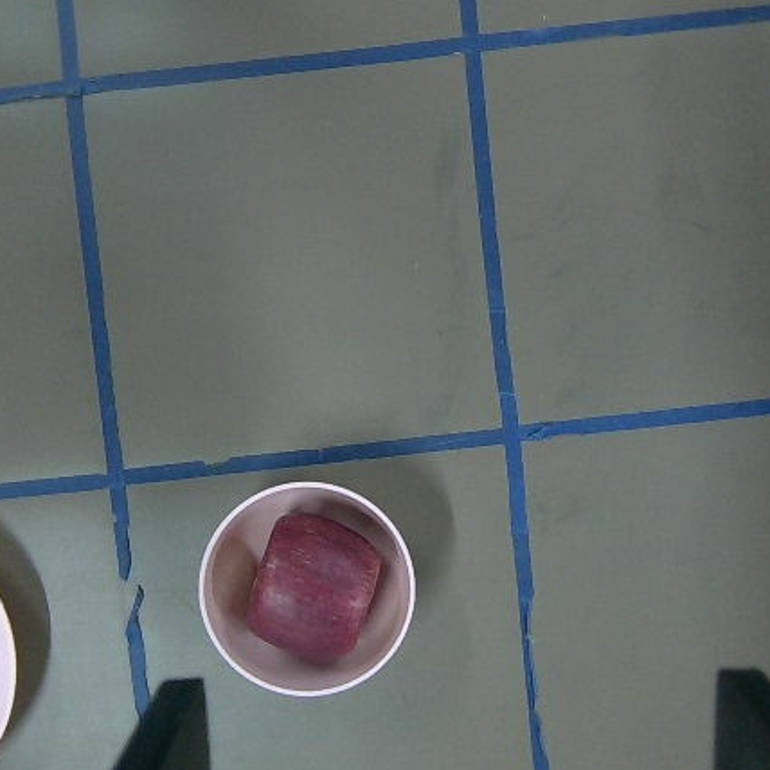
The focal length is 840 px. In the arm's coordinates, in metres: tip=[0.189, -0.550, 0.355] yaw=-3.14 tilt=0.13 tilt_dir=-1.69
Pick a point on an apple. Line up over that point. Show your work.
Apple: pixel (315, 585)
Spot straight below the gripper: (411, 499)
Error right in the image: about -0.055 m
Error up in the image: about -0.041 m
Image right, in the arm's axes = (cos(yaw), sin(yaw)) = (cos(-3.14), sin(-3.14)) = (-1.000, -0.002)
Image up, in the arm's axes = (-sin(yaw), cos(yaw)) = (0.002, -1.000)
Move = error right * image right + error up * image up = -0.055 * (-1.000, -0.002) + (-0.041) * (0.002, -1.000) = (0.055, 0.041) m
New position = tip + move = (0.189, -0.550) + (0.055, 0.041) = (0.244, -0.509) m
Length of the move = sqrt(0.055^2 + 0.041^2) = 0.069 m
Lined up to begin with (within 0.02 m)? 0.069 >= 0.02, so no
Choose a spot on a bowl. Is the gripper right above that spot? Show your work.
Bowl: pixel (225, 634)
Spot straight below the gripper: (411, 499)
Error right in the image: about -0.108 m
Error up in the image: about -0.070 m
Image right, in the arm's axes = (cos(yaw), sin(yaw)) = (cos(-3.14), sin(-3.14)) = (-1.000, -0.002)
Image up, in the arm's axes = (-sin(yaw), cos(yaw)) = (0.002, -1.000)
Move = error right * image right + error up * image up = -0.108 * (-1.000, -0.002) + (-0.070) * (0.002, -1.000) = (0.108, 0.070) m
New position = tip + move = (0.189, -0.550) + (0.108, 0.070) = (0.297, -0.480) m
Length of the move = sqrt(0.108^2 + 0.070^2) = 0.129 m
Lined up (within 0.02 m)? 0.129 >= 0.02, so no
